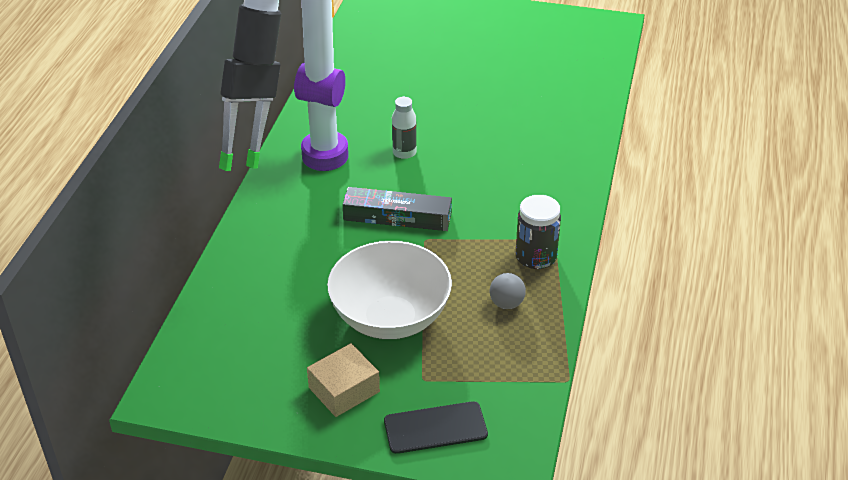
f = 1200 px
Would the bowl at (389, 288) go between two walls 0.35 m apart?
yes
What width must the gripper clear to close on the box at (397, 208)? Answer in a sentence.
The box at (397, 208) measures 0.06 m across.
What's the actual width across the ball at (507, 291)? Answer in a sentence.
A grasp on the ball at (507, 291) requires a jaw opening of about 0.05 m.
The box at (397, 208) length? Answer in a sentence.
The object referred to as the box at (397, 208) is roughly 0.18 m long.
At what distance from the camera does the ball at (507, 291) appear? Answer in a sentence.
As far as I can tell, the ball at (507, 291) is 1.86 m from the camera.
